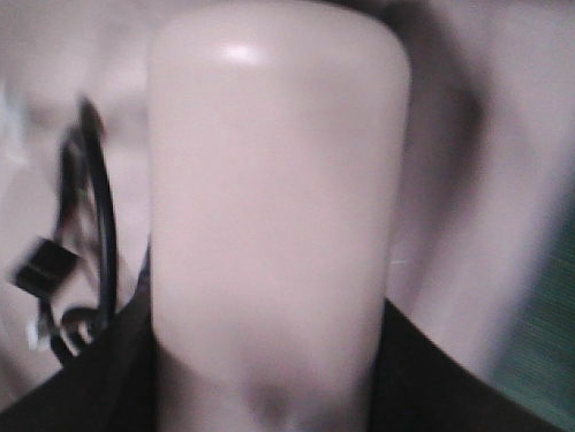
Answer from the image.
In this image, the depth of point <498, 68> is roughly 12.7 cm.
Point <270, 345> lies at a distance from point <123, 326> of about 2.7 cm.
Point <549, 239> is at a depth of 14.0 cm.
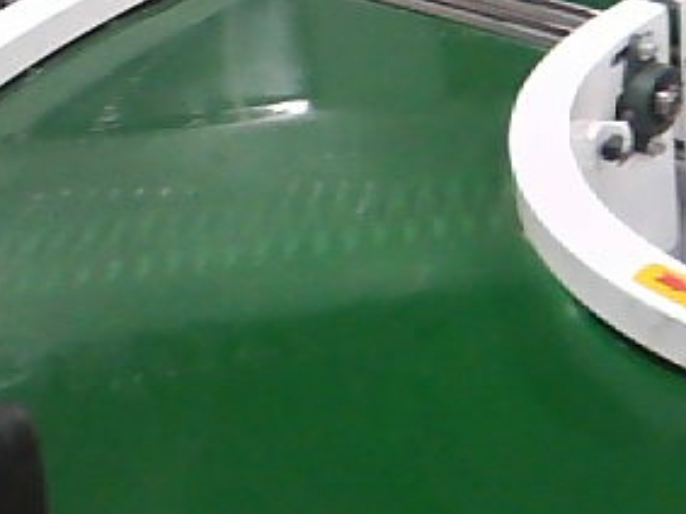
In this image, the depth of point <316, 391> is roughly 67.0 cm.
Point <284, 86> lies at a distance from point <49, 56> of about 26.3 cm.
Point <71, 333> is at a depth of 76.2 cm.
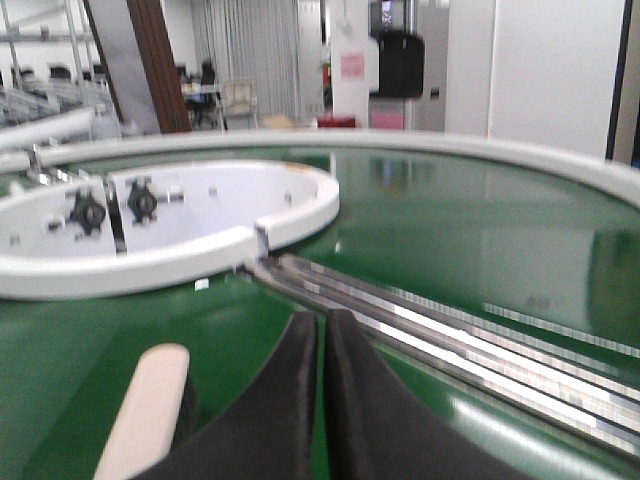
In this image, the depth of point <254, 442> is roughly 6.8 cm.
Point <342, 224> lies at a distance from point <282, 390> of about 73.5 cm.
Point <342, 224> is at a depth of 81.8 cm.
